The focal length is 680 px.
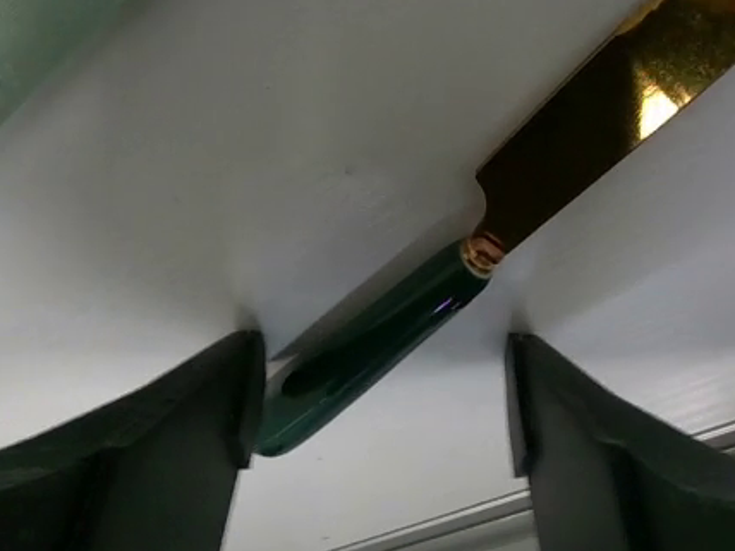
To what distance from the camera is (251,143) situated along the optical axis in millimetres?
110

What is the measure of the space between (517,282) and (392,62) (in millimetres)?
53

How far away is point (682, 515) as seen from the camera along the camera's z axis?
58 millimetres

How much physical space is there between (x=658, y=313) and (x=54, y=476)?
0.112 m

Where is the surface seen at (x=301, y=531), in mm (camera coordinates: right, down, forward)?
(-21, 84, 224)

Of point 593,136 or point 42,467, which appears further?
point 593,136

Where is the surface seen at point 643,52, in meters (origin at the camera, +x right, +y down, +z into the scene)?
(0.039, -0.032, 0.092)

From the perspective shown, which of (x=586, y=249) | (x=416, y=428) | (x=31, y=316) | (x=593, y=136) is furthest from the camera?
(x=416, y=428)

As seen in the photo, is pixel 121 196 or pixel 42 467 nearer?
pixel 42 467

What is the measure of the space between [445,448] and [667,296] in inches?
2.96

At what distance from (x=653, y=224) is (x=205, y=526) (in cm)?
9.5

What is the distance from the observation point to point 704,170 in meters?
0.108

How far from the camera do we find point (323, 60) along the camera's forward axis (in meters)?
0.098

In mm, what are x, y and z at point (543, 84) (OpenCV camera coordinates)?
(26, -28, 99)

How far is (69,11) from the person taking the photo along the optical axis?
86 mm

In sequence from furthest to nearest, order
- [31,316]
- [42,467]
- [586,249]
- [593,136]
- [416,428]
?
[416,428]
[31,316]
[586,249]
[593,136]
[42,467]

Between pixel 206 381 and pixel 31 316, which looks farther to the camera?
pixel 31 316

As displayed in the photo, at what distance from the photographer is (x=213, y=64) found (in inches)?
3.92

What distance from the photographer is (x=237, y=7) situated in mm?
93

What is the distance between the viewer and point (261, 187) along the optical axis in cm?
11.6

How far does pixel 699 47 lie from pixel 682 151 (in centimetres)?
2.0

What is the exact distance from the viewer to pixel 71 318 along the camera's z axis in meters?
0.146

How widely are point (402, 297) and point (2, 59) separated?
7.6 centimetres
